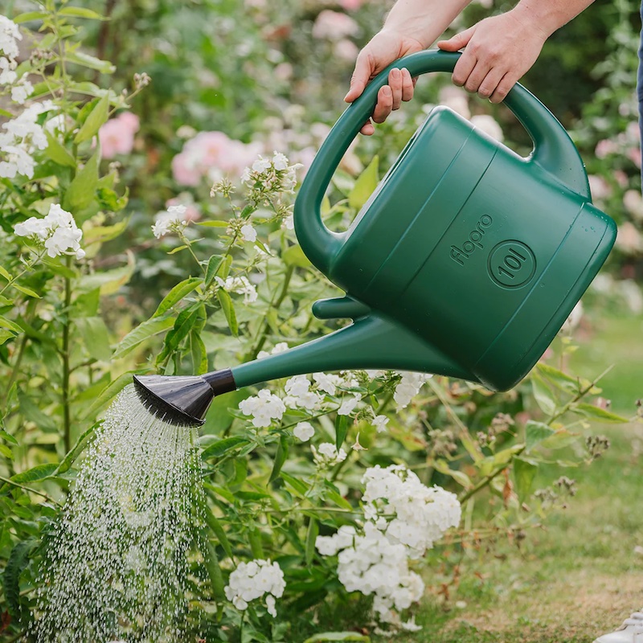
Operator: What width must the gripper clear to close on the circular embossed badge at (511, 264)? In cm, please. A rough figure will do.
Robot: That'd be about 5 cm.
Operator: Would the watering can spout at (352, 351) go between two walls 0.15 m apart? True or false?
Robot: True.
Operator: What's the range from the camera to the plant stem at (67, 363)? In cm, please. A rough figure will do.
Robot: The plant stem at (67, 363) sits about 202 cm away.
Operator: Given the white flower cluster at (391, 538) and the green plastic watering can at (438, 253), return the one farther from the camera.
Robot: The white flower cluster is deeper.
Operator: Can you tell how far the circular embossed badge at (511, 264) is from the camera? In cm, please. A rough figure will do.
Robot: It's about 158 cm away.
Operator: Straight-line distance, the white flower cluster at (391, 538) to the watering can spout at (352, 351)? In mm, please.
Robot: I'd say 371 mm.
